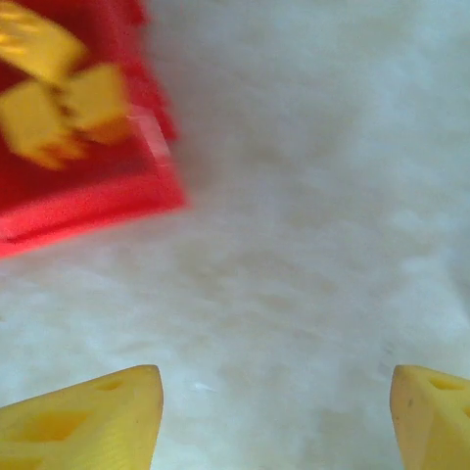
**Is the strip of image to the left of the red tray seen at x=21, y=206 narrower than the strip to its right?**
yes

**Which side of the gripper, right or left, faces toward the yellow brick seen at x=94, y=93 in the camera image?**
left

**To approach the red tray seen at x=21, y=206, should a gripper at the image's centre head left or right in the picture?**
left

